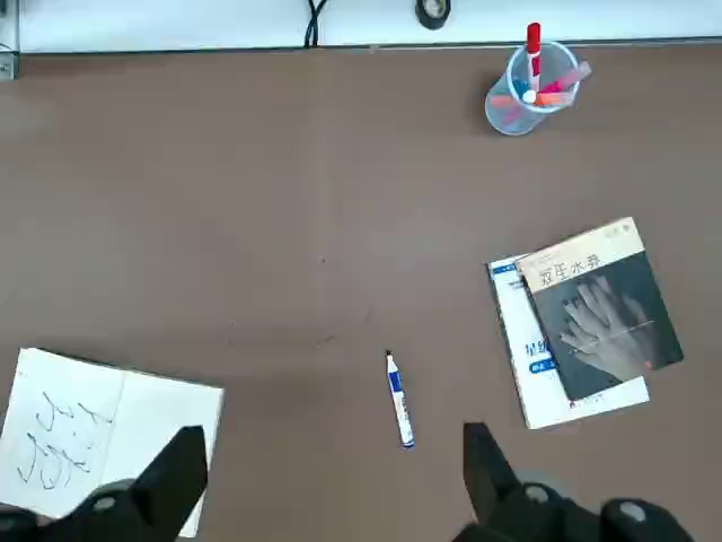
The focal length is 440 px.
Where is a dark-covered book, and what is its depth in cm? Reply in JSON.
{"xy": [600, 309], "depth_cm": 58.7}
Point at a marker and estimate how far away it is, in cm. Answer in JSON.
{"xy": [392, 372], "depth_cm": 60.2}
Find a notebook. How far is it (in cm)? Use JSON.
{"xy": [86, 424], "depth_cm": 59.3}
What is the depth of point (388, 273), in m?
0.616
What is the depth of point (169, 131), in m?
0.619
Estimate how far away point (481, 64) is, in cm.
62.5
